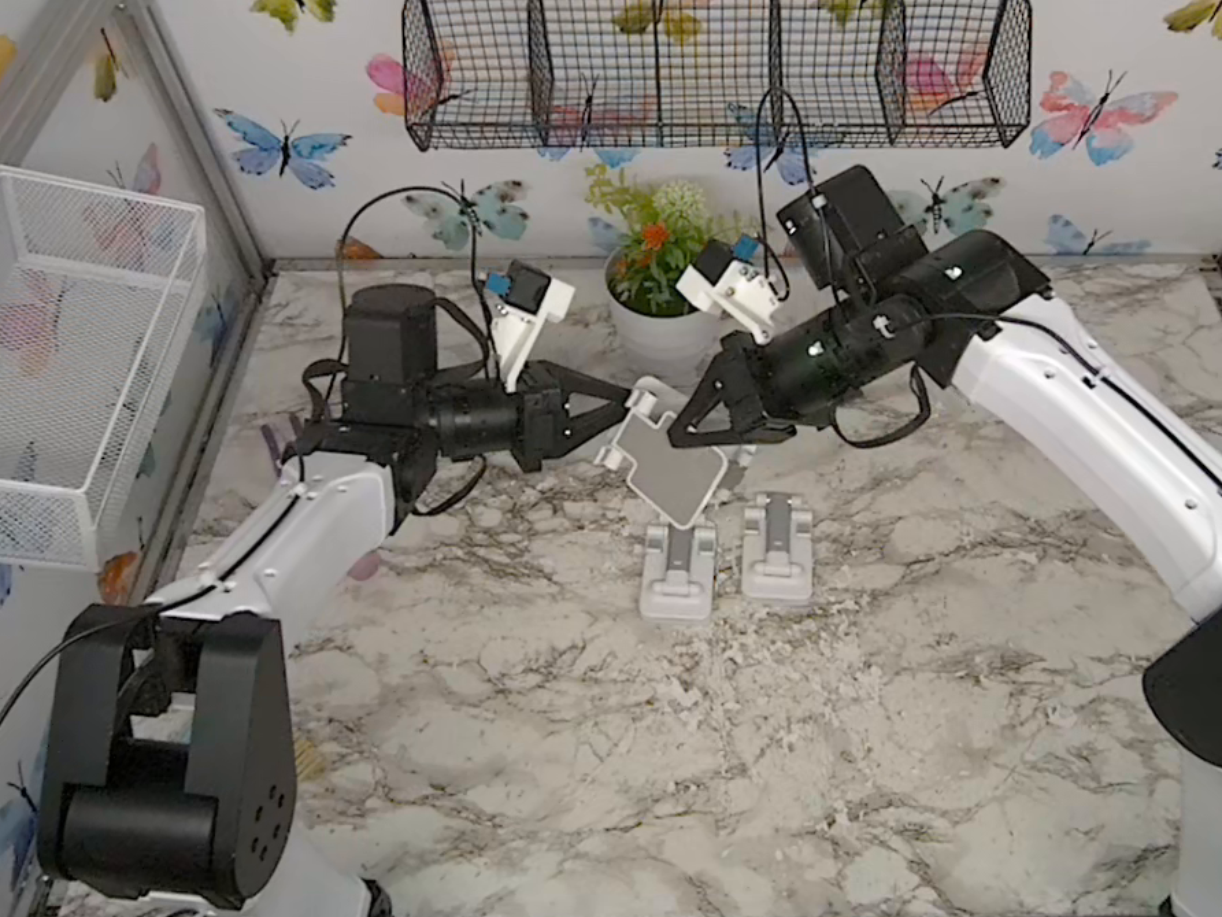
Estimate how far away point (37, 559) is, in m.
0.676
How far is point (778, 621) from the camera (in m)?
0.951
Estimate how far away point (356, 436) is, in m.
0.668
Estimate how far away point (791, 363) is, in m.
0.676
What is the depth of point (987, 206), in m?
1.215
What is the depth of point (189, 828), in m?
0.446
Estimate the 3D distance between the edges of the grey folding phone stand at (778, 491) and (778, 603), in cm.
10.9
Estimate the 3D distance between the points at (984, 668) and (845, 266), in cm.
46.3
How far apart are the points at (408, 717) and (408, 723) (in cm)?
1.0
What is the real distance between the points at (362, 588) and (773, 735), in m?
0.403
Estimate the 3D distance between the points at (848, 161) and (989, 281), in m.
0.620
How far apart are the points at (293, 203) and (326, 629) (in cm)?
52.1
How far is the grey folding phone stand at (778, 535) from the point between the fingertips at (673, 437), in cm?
27.0
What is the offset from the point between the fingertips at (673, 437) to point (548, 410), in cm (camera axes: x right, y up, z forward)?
-9.0, 2.0, -0.3
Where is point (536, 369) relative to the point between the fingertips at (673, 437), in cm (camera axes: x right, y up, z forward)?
-10.5, 5.0, 3.3
